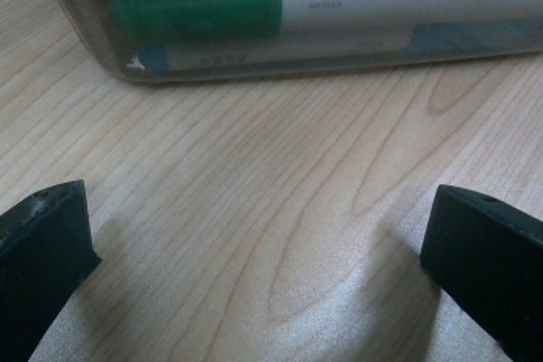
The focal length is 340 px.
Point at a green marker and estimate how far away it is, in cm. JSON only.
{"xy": [155, 19], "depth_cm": 9.6}
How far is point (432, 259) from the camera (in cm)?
8.5
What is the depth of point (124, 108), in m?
0.119
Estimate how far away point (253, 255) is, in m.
0.099
